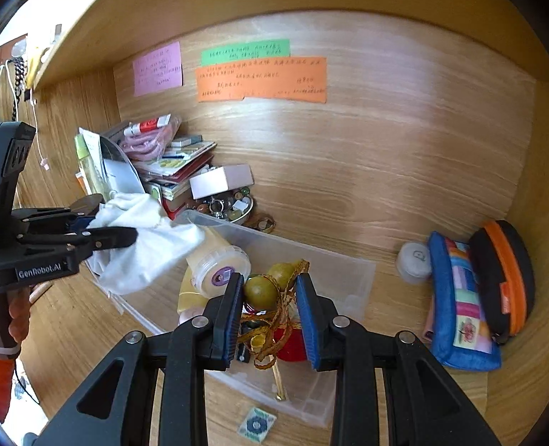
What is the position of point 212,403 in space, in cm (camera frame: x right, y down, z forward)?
(-5.9, 17.8, 15.8)

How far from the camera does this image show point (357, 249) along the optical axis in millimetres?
331

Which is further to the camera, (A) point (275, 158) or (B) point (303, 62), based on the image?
(A) point (275, 158)

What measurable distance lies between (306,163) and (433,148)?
183 millimetres

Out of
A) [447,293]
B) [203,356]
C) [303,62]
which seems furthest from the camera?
[303,62]

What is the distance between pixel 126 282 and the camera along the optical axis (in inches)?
5.83

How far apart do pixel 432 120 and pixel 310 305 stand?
0.883ft

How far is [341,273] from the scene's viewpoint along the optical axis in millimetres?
231

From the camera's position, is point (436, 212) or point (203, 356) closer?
point (203, 356)

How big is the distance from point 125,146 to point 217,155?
0.553 feet

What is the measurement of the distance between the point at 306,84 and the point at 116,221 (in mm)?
265

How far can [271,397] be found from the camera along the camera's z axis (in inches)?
6.52

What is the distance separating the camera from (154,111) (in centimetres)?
35.1

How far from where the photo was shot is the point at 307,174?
31.8cm

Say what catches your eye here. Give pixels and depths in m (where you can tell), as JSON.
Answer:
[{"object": "bin", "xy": [343, 271], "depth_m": 0.228}, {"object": "clear jar", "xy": [218, 268]}, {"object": "pouch", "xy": [146, 246], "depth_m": 0.159}]

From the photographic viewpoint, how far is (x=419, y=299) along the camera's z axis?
247 millimetres

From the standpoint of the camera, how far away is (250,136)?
319 mm

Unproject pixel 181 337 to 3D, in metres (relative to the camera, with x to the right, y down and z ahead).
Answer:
(-0.033, 0.041, 0.065)
